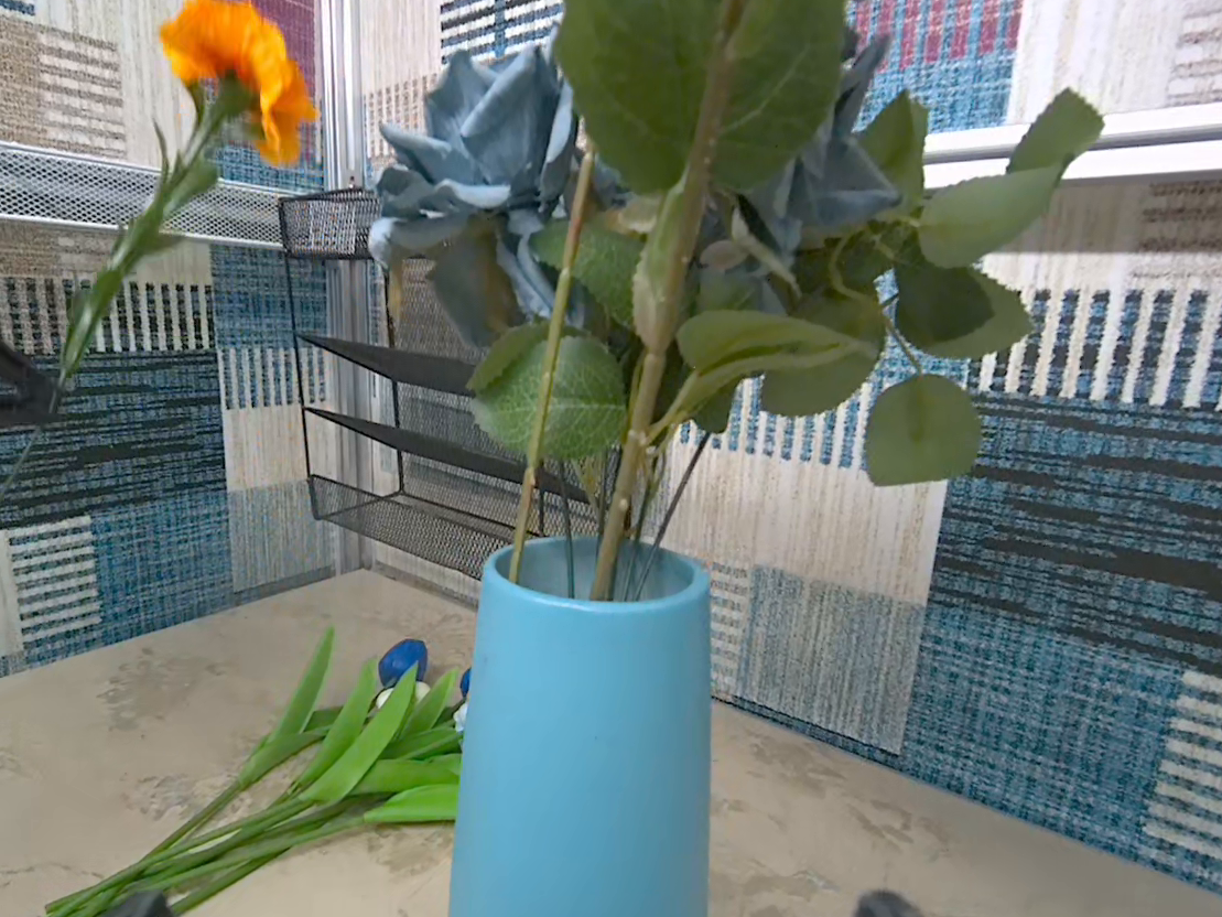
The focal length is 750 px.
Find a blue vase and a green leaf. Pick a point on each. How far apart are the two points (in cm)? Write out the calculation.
Blue vase: pixel (579, 861), depth ≈ 21.6 cm
Green leaf: pixel (925, 420), depth ≈ 26.3 cm
Difference in the image plane ≈ 17.8 cm
Depth difference = 26.3 − 21.6 = 4.7 cm
Total distance = √(difference in the image plane² + depth difference²) = √(17.8² + 4.7²) = 18.4 cm
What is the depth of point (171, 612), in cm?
80.1
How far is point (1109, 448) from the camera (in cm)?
45.5
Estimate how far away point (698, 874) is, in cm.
23.6
